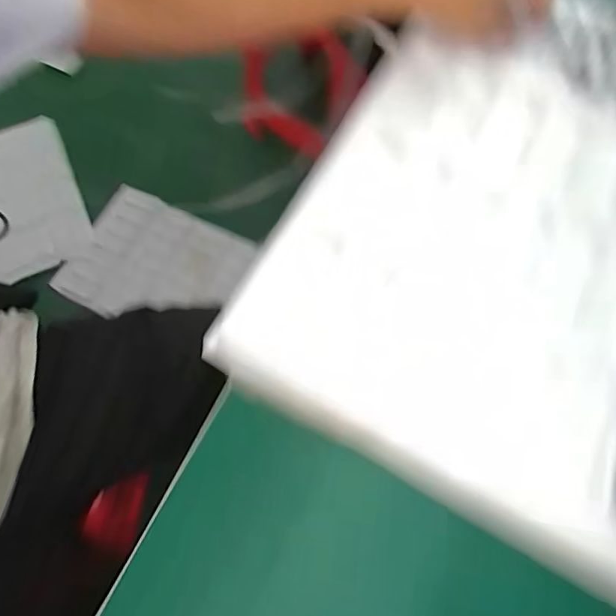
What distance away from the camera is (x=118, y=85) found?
49.45 inches

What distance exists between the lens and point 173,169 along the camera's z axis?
133.4 cm

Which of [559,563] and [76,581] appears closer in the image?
[559,563]

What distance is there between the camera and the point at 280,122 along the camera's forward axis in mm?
1010

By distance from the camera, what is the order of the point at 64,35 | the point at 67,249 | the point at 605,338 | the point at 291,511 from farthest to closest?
the point at 67,249 > the point at 291,511 > the point at 605,338 > the point at 64,35

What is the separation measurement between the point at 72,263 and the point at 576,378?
3.553 feet

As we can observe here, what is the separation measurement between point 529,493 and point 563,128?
295 mm

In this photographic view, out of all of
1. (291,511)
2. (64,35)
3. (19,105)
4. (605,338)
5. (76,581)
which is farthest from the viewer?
(19,105)

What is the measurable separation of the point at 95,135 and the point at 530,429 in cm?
134.1

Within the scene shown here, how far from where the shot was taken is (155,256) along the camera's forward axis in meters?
1.135

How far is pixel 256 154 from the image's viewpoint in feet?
4.342

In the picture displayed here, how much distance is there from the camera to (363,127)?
39.2 cm

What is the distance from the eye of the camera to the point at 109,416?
0.510 metres

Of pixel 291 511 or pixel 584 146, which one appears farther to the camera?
pixel 291 511

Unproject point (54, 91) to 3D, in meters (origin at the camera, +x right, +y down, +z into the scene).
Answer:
(-0.686, -0.591, 1.248)

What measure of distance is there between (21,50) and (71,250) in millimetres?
935

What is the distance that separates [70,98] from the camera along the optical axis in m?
1.262

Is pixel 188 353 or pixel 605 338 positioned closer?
pixel 605 338

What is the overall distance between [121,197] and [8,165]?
11.41 inches

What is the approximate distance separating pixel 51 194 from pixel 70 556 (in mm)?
949

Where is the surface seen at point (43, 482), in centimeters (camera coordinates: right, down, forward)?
(-25.9, 16.9, 47.6)

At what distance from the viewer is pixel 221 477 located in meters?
0.522

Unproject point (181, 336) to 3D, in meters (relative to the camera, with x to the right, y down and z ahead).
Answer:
(-0.141, 0.029, 0.528)
